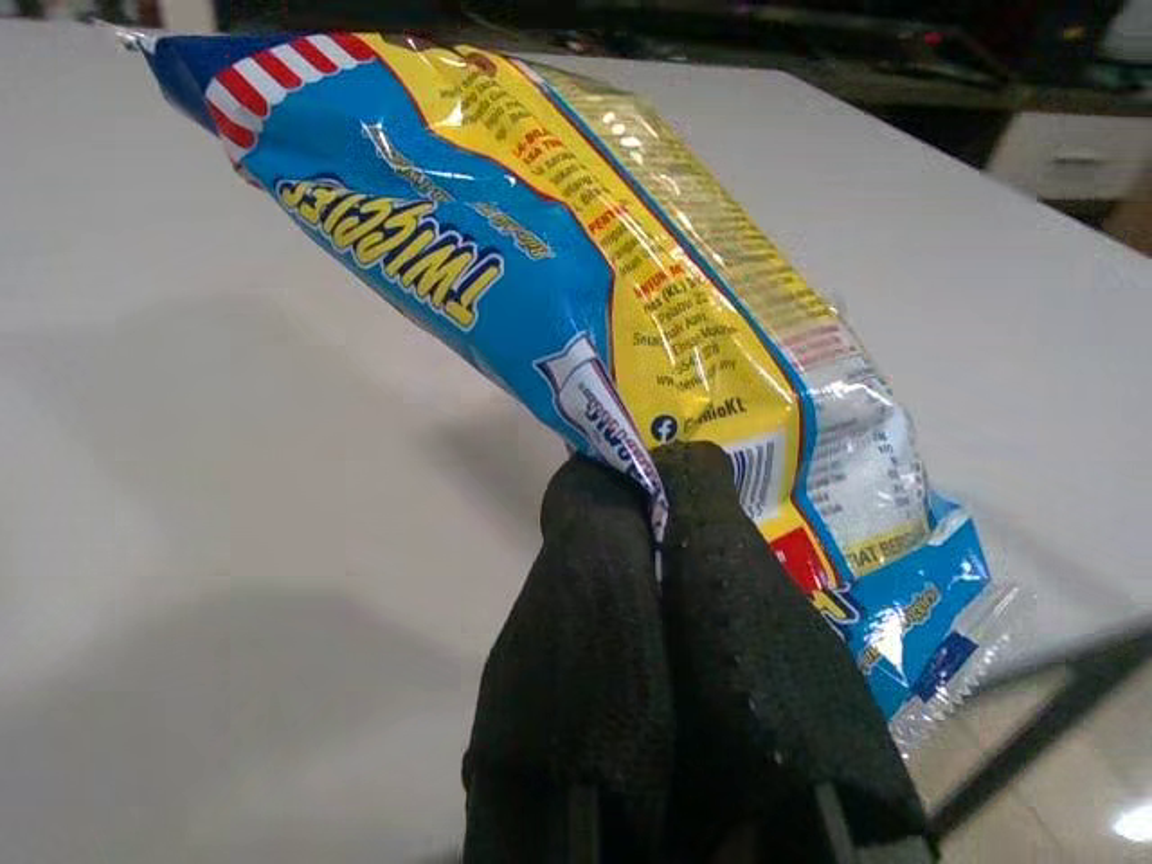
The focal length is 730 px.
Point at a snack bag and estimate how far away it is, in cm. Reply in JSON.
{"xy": [510, 198], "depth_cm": 10.5}
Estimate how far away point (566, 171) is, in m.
0.114
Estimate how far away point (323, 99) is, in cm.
10.1
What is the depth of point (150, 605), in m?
0.188
